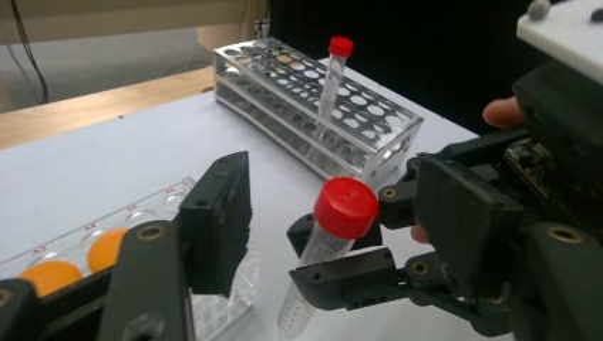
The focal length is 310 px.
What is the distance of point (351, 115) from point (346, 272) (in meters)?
0.223

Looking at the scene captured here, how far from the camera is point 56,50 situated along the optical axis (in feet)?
6.177

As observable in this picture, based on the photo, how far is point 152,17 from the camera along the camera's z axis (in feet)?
4.727

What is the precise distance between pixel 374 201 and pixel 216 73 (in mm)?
343

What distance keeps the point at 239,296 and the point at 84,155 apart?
0.225m

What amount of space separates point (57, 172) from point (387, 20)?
1.080m

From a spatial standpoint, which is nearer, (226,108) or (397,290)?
(397,290)

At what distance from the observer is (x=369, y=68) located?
47.26 inches

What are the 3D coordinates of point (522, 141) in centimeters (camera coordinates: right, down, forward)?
(9.7, -1.3, 13.4)

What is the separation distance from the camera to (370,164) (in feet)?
0.938

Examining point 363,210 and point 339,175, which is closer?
point 363,210

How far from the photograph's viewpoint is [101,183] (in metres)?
0.289

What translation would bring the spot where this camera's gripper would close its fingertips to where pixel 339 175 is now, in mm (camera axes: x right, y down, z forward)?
(30, -2, 211)

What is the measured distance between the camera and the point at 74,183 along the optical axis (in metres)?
0.283

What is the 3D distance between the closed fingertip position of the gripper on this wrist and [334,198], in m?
0.010

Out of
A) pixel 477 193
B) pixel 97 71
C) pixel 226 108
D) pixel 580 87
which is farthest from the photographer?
pixel 97 71

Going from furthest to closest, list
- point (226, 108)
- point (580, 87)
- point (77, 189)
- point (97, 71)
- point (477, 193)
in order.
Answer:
1. point (97, 71)
2. point (226, 108)
3. point (77, 189)
4. point (580, 87)
5. point (477, 193)

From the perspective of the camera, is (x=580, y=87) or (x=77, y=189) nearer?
(x=580, y=87)

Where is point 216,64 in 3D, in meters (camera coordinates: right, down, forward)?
(-0.106, -0.134, 0.388)

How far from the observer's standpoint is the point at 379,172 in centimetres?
31.8

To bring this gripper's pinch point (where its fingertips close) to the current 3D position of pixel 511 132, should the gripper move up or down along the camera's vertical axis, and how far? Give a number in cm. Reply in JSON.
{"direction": "up", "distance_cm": 2.5}

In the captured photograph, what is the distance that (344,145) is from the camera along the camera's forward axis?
1.005 feet

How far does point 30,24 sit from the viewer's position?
1126 mm

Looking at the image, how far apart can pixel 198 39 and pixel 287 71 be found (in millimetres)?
2285

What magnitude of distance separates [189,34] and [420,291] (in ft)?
8.897

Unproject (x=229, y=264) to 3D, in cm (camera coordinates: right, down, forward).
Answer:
(-1.9, 2.5, 8.3)

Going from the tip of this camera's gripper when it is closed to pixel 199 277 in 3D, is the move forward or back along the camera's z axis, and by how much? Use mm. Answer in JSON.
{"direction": "back", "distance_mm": 36}
